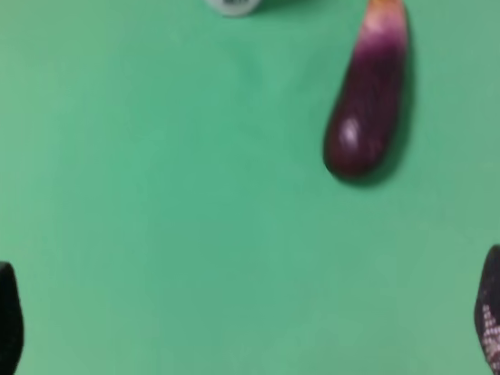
Check whether the eggplant at pixel (367,93) measures more than 8.2 centimetres from side to side.
no
